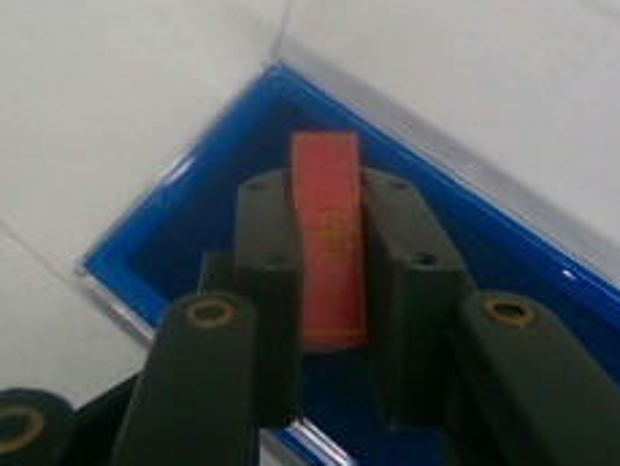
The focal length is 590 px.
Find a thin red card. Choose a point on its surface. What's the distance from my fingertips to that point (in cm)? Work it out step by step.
Where the fingertips would meet: at (316, 220), depth ≈ 11.2 cm
Thin red card: at (328, 242), depth ≈ 9.2 cm
Ahead = object depth − fingertip depth = 9.2 − 11.2 = -2.0 cm
Right of the fingertips ≈ 0.0 cm
Down from the fingertips ≈ 0.2 cm
Total distance = √(ahead² + right² + down²) = √((-2.0)² + 0.0² + 0.2²) = 2.0 cm
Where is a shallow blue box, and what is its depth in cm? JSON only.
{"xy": [550, 269], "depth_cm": 15.3}
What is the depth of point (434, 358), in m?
0.076
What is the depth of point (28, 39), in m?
0.205
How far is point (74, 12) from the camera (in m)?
0.209
